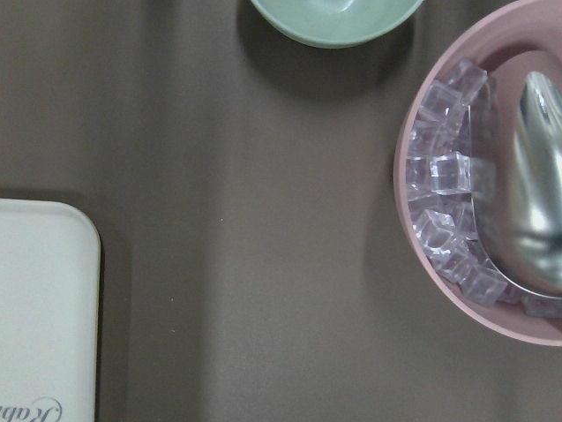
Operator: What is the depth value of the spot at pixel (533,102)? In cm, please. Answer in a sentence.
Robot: Measured from the camera, the spot at pixel (533,102) is 23.8cm away.
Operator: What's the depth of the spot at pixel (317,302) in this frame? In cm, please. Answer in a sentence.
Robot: The distance from the camera to the spot at pixel (317,302) comes out to 32.7cm.
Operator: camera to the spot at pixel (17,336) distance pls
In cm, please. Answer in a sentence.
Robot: The picture puts the spot at pixel (17,336) at a depth of 32.5cm.
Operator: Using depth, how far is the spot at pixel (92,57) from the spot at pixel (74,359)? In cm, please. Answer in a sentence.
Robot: The actual distance between the spot at pixel (92,57) and the spot at pixel (74,359) is close to 23.7cm.
